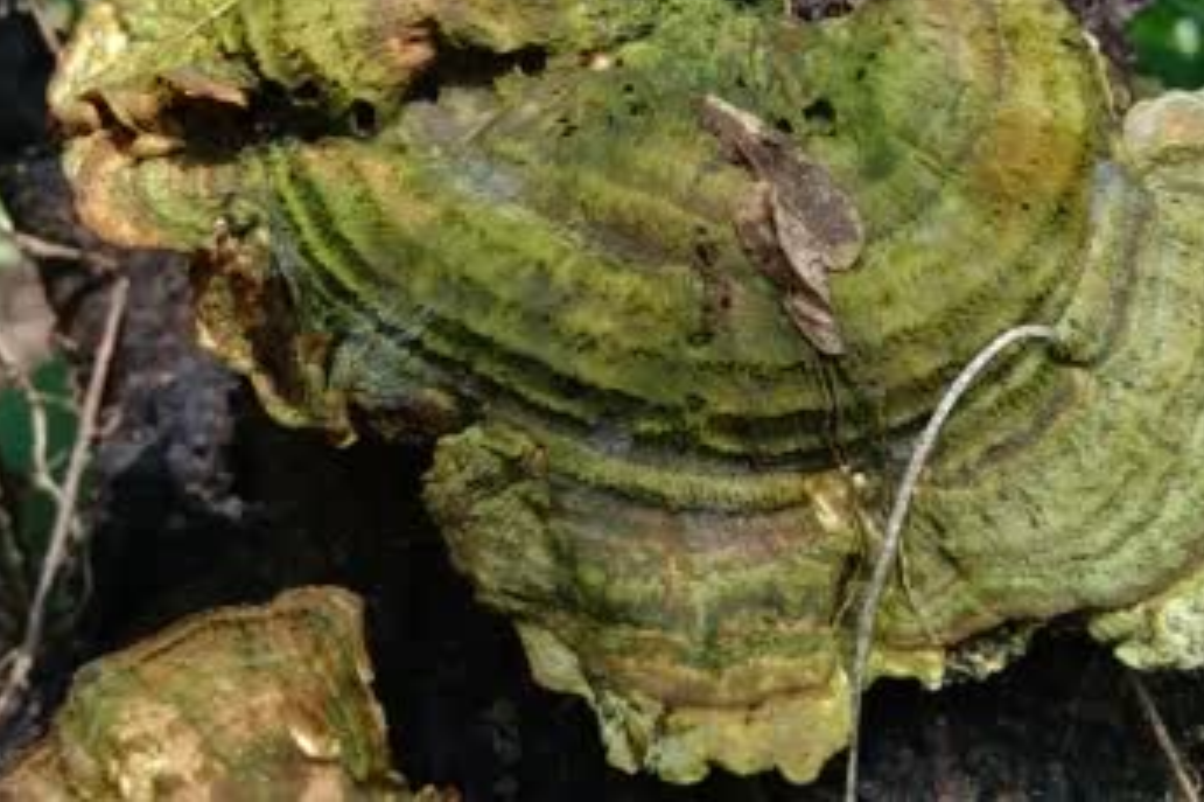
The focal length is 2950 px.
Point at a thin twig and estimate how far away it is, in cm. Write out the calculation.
Location: (71, 485)
Edge pixels: (15, 695), (124, 278)
Size in pixels = √((124 − 15)² + (695 − 278)²) = 431 px
Real size ≈ 4.8 cm
Distance from the camera = focal length × real size / size in pixels = 2950 × 4.8 / 431 = 32.9 cm
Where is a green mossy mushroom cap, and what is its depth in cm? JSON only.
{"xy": [736, 288], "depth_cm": 24.7}
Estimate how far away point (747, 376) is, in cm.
24.5
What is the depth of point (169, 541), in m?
0.335
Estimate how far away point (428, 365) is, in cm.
24.8
